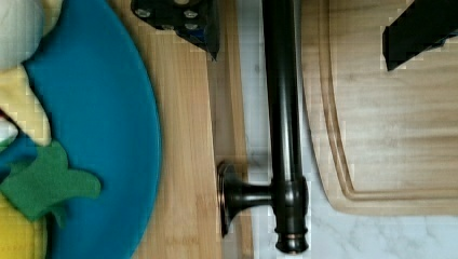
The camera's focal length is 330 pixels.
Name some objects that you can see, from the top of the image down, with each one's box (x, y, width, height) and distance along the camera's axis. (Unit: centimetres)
wooden cutting board: [301, 0, 157, 215], 29.1 cm
blue plate: [25, 0, 136, 259], 20.5 cm
white plush toy: [0, 0, 62, 146], 16.6 cm
black metal handle: [218, 0, 90, 254], 23.6 cm
green felt toy: [0, 140, 100, 87], 20.1 cm
yellow plush corn: [0, 194, 48, 65], 18.6 cm

